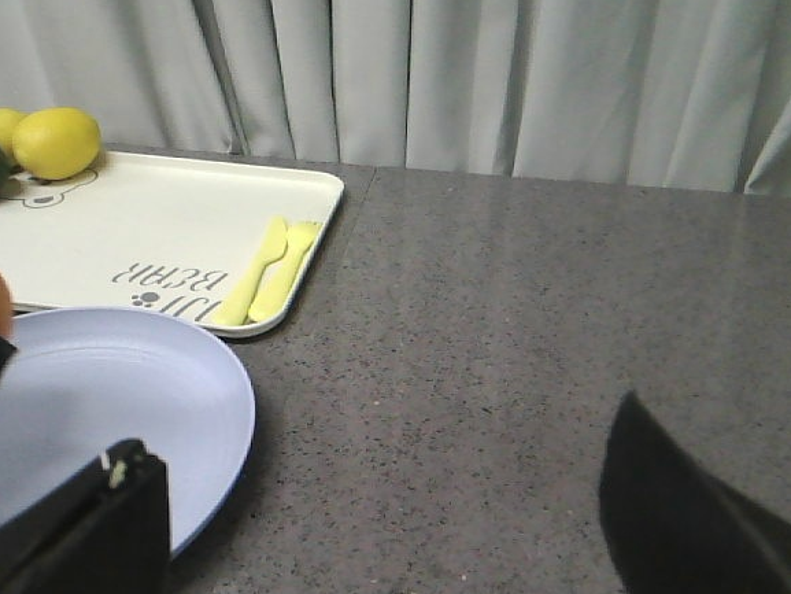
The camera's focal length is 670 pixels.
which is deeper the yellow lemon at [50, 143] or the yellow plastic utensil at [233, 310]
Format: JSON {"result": "yellow lemon"}
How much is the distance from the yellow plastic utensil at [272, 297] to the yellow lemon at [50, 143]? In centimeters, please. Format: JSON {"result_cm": 29.7}
